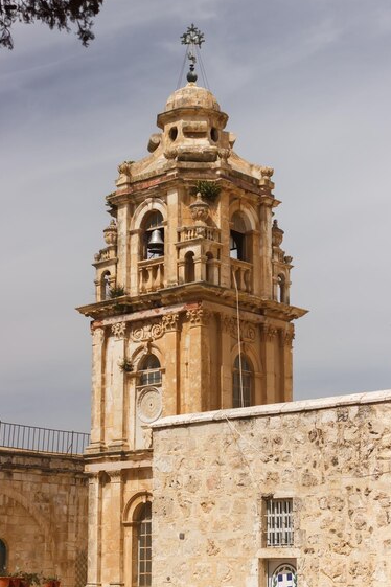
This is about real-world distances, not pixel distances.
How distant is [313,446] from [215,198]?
12.3 meters

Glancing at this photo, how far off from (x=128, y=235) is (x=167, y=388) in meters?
4.90

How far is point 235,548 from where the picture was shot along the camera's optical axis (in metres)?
21.4

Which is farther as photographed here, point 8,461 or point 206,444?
point 8,461

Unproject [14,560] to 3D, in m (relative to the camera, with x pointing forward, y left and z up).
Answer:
(36.84, 5.68, -8.35)

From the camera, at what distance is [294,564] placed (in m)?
20.7

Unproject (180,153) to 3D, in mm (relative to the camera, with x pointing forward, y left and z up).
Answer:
(32327, 416, 3848)

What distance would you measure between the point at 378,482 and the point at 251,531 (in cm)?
281

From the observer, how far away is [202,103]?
110ft

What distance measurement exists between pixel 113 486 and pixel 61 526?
816cm

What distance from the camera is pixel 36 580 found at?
32.6 metres

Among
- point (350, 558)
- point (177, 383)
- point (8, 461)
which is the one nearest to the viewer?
point (350, 558)

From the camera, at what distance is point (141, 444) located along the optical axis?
101 ft

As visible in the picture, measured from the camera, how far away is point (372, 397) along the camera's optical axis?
19920 millimetres

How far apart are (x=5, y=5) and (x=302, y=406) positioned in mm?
9186

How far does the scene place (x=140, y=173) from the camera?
33298mm

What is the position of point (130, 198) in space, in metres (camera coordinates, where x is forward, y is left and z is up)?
(32.89, 1.83, 2.66)

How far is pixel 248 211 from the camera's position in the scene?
32939mm

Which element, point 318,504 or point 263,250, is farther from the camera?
point 263,250

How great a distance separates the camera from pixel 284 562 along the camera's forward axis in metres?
20.8

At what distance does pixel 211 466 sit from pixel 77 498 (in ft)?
58.5

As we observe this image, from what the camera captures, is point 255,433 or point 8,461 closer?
point 255,433

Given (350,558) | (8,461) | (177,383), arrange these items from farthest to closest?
1. (8,461)
2. (177,383)
3. (350,558)
